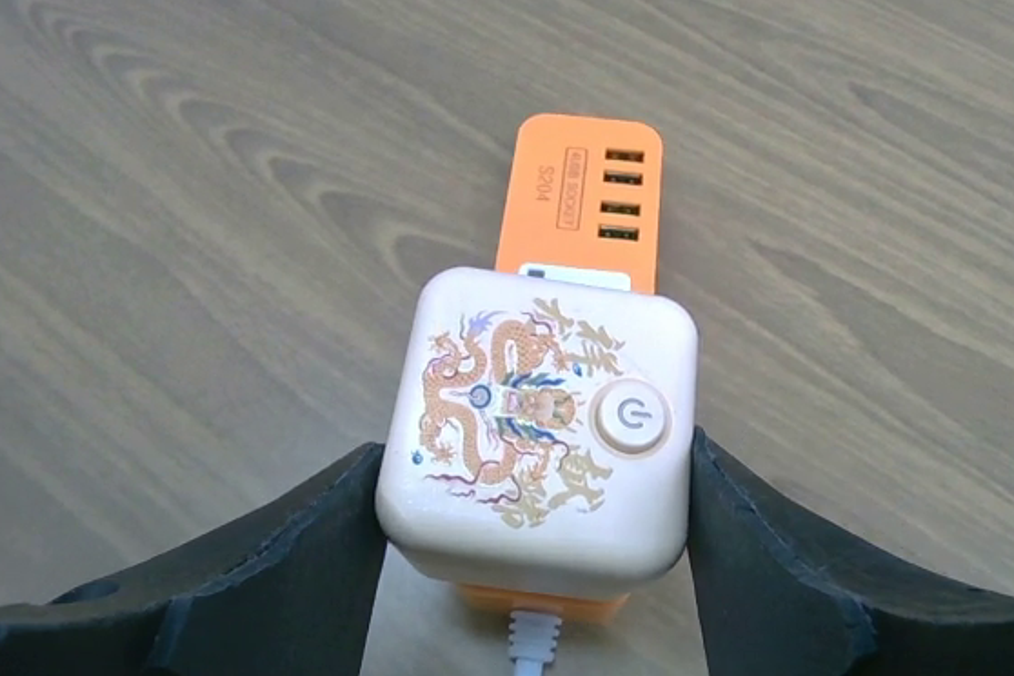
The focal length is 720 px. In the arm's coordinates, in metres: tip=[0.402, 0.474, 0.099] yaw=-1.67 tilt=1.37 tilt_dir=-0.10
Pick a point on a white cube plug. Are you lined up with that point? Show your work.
White cube plug: pixel (542, 424)
Going straight down, the gripper lands at: (536, 457)
Gap right in the picture ≈ 0.001 m
Gap up in the picture ≈ -0.002 m
Picture right, in the arm's axes = (cos(yaw), sin(yaw)) = (cos(-1.67), sin(-1.67)) = (-0.099, -0.995)
Picture up, in the arm's axes = (-sin(yaw), cos(yaw)) = (0.995, -0.099)
Move = gap right × picture right + gap up × picture up = 0.001 × (-0.099, -0.995) + (-0.002) × (0.995, -0.099) = (-0.002, -0.001) m
Target = tip + move = (0.402, 0.474) + (-0.002, -0.001) = (0.400, 0.473) m
Length of the move = √((-0.002)² + (-0.001)²) = 0.002 m
Lined up (within 0.02 m)? 0.002 < 0.02, so yes
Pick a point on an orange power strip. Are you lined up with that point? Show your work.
Orange power strip: pixel (586, 197)
Going straight down, the gripper lands at: (536, 457)
Gap right in the picture ≈ 0.014 m
Gap up in the picture ≈ 0.100 m
Picture right, in the arm's axes = (cos(yaw), sin(yaw)) = (cos(-1.67), sin(-1.67)) = (-0.099, -0.995)
Picture up, in the arm's axes = (-sin(yaw), cos(yaw)) = (0.995, -0.099)
Move = gap right × picture right + gap up × picture up = 0.014 × (-0.099, -0.995) + 0.100 × (0.995, -0.099) = (0.098, -0.024) m
Target = tip + move = (0.402, 0.474) + (0.098, -0.024) = (0.500, 0.450) m
Length of the move = √(0.098² + (-0.024)²) = 0.101 m
Lined up (within 0.02 m)? 0.101 ≥ 0.02, so no
